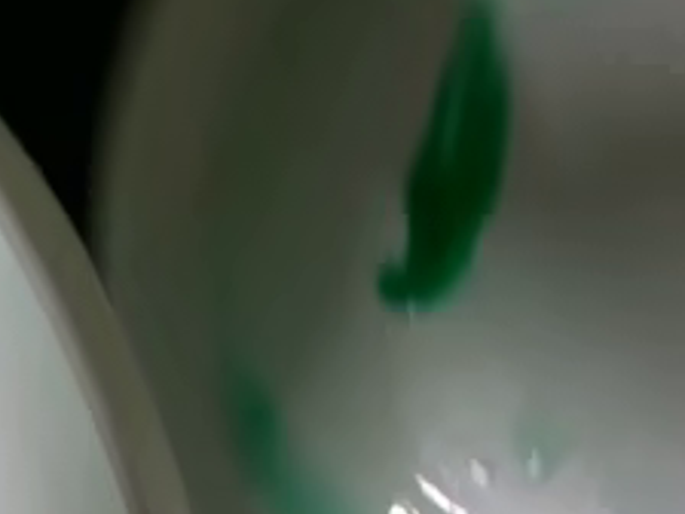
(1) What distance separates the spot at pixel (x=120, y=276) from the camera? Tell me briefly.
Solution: The spot at pixel (x=120, y=276) sits 19.0 centimetres from the camera.
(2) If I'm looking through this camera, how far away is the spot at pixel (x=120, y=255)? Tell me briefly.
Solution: From the lens, the spot at pixel (x=120, y=255) is about 19.1 centimetres away.
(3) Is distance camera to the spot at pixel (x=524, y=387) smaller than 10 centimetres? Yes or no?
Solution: No.
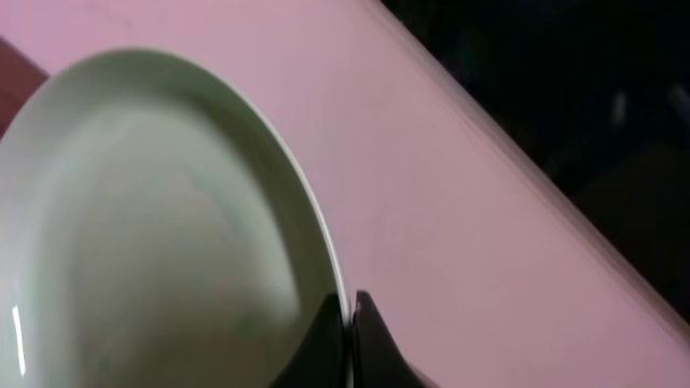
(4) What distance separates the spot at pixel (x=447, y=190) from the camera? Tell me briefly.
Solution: The spot at pixel (x=447, y=190) sits 48.5 centimetres from the camera.
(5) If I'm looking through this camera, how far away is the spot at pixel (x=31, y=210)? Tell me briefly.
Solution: From the lens, the spot at pixel (x=31, y=210) is about 14.0 centimetres away.
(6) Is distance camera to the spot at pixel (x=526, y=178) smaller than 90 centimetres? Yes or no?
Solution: Yes.
